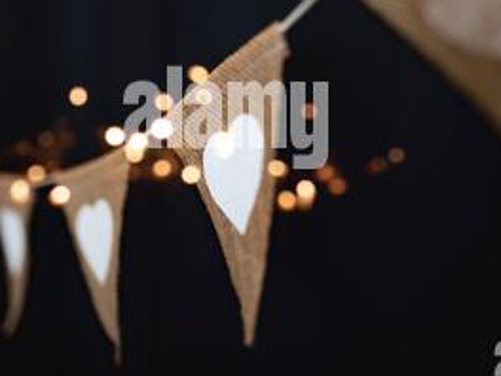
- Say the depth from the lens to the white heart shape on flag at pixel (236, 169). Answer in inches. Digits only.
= 28.6
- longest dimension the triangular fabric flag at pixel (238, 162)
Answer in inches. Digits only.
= 6.1
